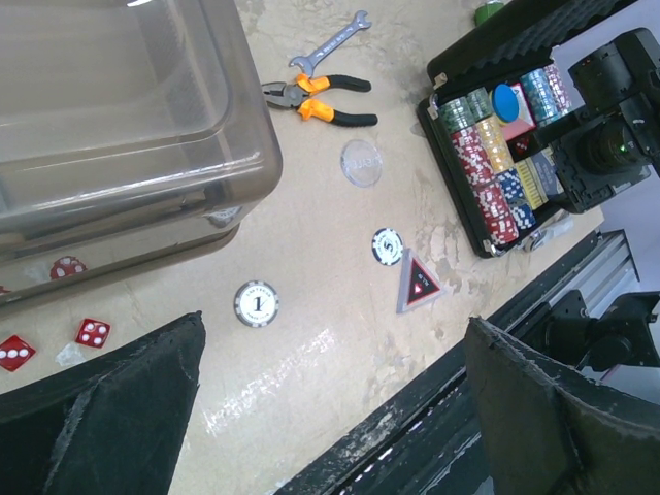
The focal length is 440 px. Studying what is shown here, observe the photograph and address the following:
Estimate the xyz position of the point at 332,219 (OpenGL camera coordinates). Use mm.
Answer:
(3, 28, -443)

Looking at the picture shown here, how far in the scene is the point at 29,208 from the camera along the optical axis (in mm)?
143

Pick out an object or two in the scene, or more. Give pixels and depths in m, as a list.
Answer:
- dice (92, 332): 0.311 m

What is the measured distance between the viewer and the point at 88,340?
1.014ft

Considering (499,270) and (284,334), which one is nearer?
(284,334)

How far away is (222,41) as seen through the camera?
0.582ft

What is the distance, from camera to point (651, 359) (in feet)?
1.517

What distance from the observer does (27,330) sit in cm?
30.5

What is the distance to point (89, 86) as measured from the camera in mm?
152

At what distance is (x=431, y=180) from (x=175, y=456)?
0.452 meters

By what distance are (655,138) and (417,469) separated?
39.5 cm

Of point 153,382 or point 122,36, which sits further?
point 122,36

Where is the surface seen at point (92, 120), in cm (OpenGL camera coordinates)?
(-7.9, 4.2, -15.2)

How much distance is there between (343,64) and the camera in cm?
47.8

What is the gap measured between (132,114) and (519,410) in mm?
151

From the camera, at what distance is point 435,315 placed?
0.499 meters

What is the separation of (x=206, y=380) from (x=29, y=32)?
27.6cm

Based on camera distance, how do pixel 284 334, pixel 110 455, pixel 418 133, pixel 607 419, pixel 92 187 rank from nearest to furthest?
pixel 607 419, pixel 110 455, pixel 92 187, pixel 284 334, pixel 418 133
